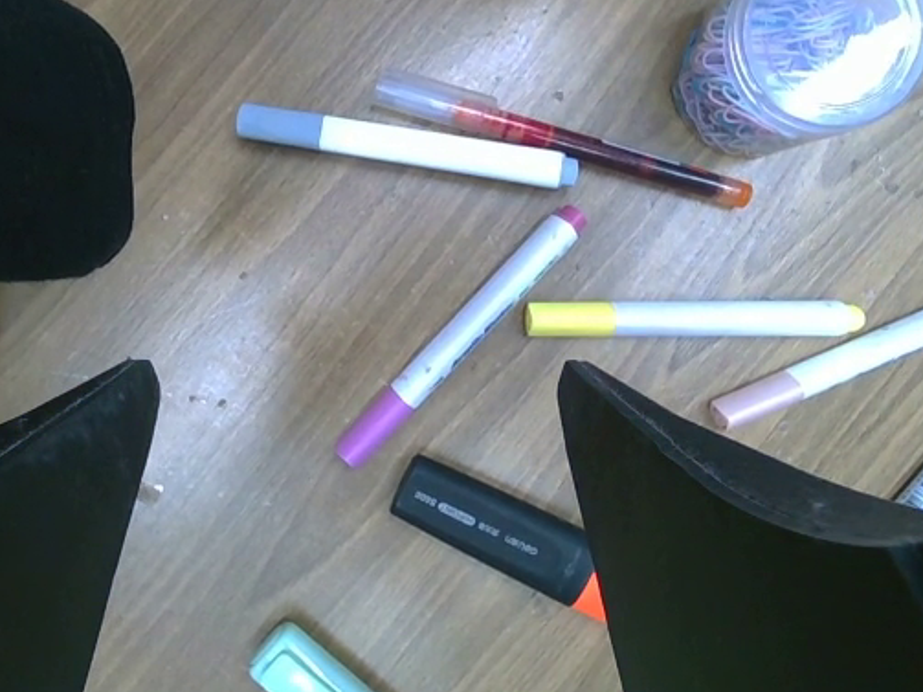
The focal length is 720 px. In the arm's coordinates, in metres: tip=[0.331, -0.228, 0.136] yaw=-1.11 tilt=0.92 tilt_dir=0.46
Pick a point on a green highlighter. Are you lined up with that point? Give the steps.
Green highlighter: pixel (294, 665)
Where the gripper would land, going straight down: (368, 352)
Gap right in the image ≈ -0.026 m
Gap up in the image ≈ -0.109 m
Image right, in the arm's axes = (cos(yaw), sin(yaw)) = (cos(-1.11), sin(-1.11)) = (0.445, -0.896)
Image up, in the arm's axes = (-sin(yaw), cos(yaw)) = (0.896, 0.445)
Move = gap right × image right + gap up × image up = -0.026 × (0.445, -0.896) + (-0.109) × (0.896, 0.445) = (-0.109, -0.025) m
New position = tip + move = (0.331, -0.228) + (-0.109, -0.025) = (0.222, -0.253) m
Distance to move = √((-0.109)² + (-0.025)²) = 0.112 m
Lined up (within 0.02 m)? 0.112 ≥ 0.02, so no
